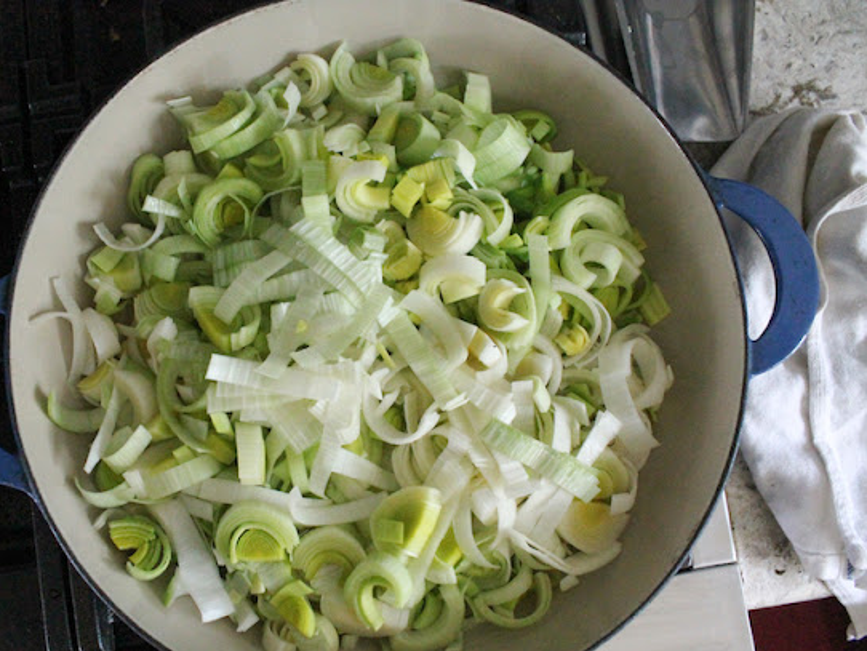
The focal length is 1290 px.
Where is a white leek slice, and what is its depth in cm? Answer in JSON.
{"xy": [269, 384], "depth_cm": 53.5}
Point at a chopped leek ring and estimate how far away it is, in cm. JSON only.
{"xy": [586, 215], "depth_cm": 58.0}
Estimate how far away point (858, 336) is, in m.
0.639
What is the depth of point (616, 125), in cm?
58.0
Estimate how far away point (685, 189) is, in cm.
56.1
